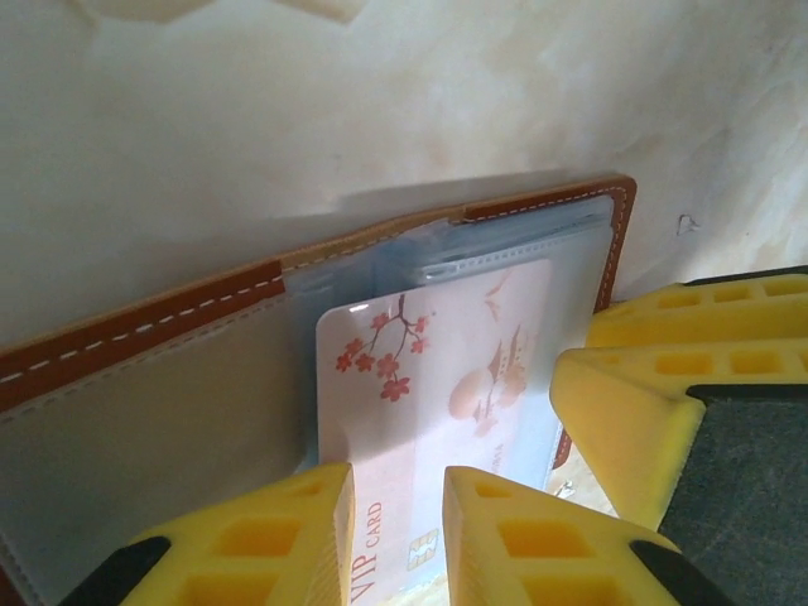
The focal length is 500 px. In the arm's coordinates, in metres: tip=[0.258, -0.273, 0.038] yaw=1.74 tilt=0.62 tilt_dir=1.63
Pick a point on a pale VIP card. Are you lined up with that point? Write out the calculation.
Pale VIP card: pixel (422, 381)
Where the gripper would land if lowered straight down: (375, 461)
Gap right in the picture ≈ 0.012 m
Gap up in the picture ≈ 0.014 m
Picture right, in the arm's axes = (cos(yaw), sin(yaw)) = (cos(1.74), sin(1.74)) = (-0.168, 0.986)
Picture up, in the arm's axes = (-sin(yaw), cos(yaw)) = (-0.986, -0.168)
Move = gap right × picture right + gap up × picture up = 0.012 × (-0.168, 0.986) + 0.014 × (-0.986, -0.168) = (-0.016, 0.009) m
Goal = tip + move = (0.258, -0.273) + (-0.016, 0.009) = (0.242, -0.264) m
Distance to move = √((-0.016)² + 0.009²) = 0.018 m
Lined up (within 0.02 m)? 0.018 < 0.02, so yes
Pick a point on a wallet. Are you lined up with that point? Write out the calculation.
Wallet: pixel (164, 407)
Where the gripper would land if lowered straight down: (375, 461)
Gap right in the picture ≈ -0.033 m
Gap up in the picture ≈ 0.021 m
Picture right, in the arm's axes = (cos(yaw), sin(yaw)) = (cos(1.74), sin(1.74)) = (-0.168, 0.986)
Picture up, in the arm's axes = (-sin(yaw), cos(yaw)) = (-0.986, -0.168)
Move = gap right × picture right + gap up × picture up = -0.033 × (-0.168, 0.986) + 0.021 × (-0.986, -0.168) = (-0.015, -0.036) m
Goal = tip + move = (0.258, -0.273) + (-0.015, -0.036) = (0.243, -0.309) m
Distance to move = √((-0.015)² + (-0.036)²) = 0.039 m
Lined up (within 0.02 m)? 0.039 ≥ 0.02, so no
